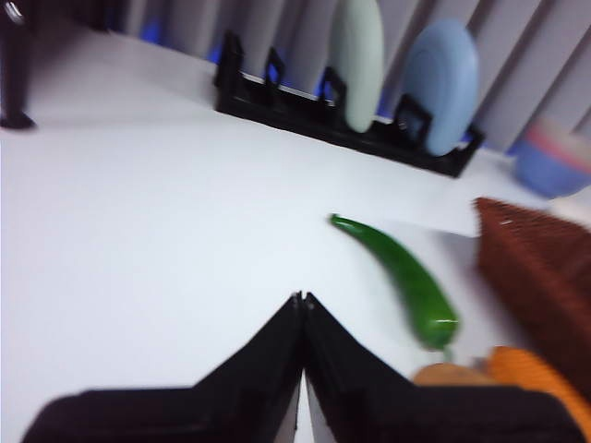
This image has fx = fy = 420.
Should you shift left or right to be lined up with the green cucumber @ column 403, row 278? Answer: Right.
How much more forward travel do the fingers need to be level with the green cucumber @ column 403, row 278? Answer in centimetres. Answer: Roughly 19.5 centimetres.
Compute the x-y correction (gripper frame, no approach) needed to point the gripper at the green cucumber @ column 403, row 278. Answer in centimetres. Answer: Right by 8.4 centimetres, down by 9.4 centimetres.
